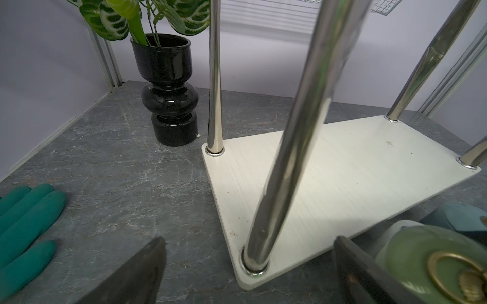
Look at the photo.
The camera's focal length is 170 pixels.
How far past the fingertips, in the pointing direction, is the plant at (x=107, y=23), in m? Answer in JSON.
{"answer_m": 0.158}
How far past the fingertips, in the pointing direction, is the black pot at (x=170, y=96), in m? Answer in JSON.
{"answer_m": 0.254}
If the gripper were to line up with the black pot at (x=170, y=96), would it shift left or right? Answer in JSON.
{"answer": "left"}
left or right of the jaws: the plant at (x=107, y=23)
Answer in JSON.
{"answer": "left"}
